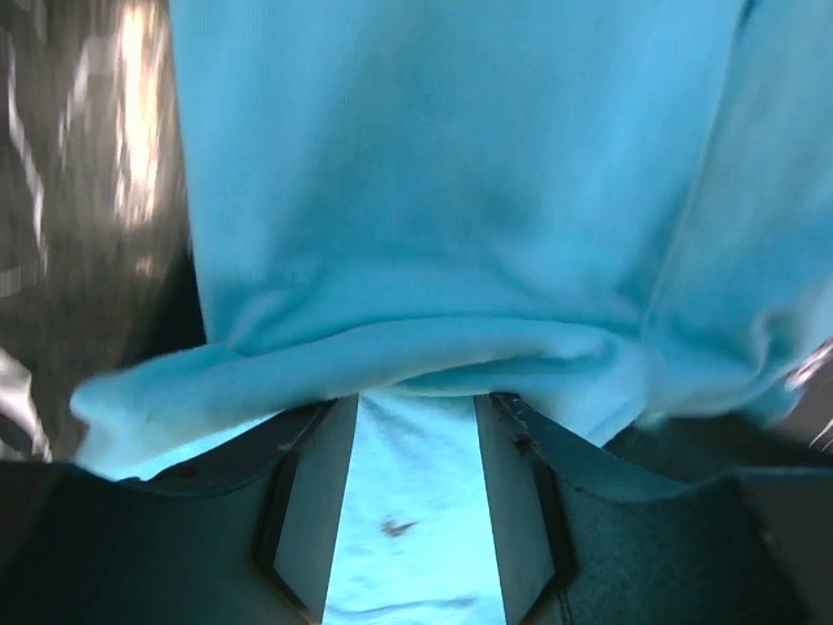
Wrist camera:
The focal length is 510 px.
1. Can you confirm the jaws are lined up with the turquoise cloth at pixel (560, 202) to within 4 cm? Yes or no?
No
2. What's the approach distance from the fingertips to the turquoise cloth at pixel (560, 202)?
I'd say 2.2 cm.
